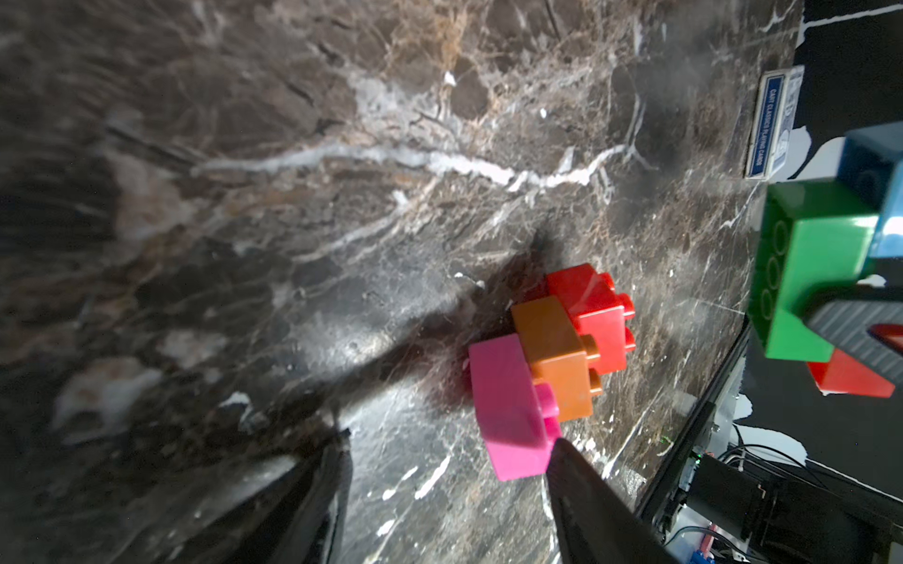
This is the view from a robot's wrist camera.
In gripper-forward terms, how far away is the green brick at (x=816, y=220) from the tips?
4 centimetres
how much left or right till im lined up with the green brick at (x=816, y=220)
right by 13 centimetres
